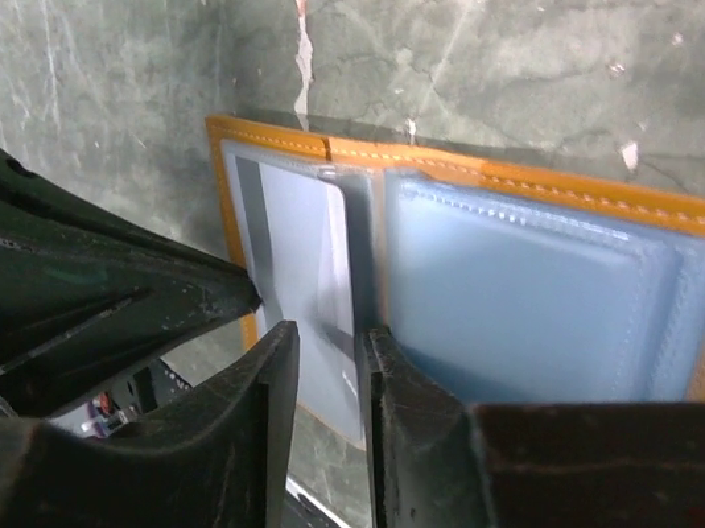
Prompt: What's the depth of the surface at (114, 116) in this frame? Report lengths in mm. Roughly is fine.
Response: 225 mm.

Prompt: Would you say the surface at (625, 263) or the surface at (433, 163) is farther from the camera?
Response: The surface at (433, 163).

Prompt: What is the distance between the camera and the surface at (160, 41)? Report lengths in mm. Roughly is fine.
Response: 180 mm.

Prompt: Tell me how far into the scene the surface at (696, 287) sits, measured from the camera. Report lengths in mm. Roughly is fine.
Response: 83 mm.

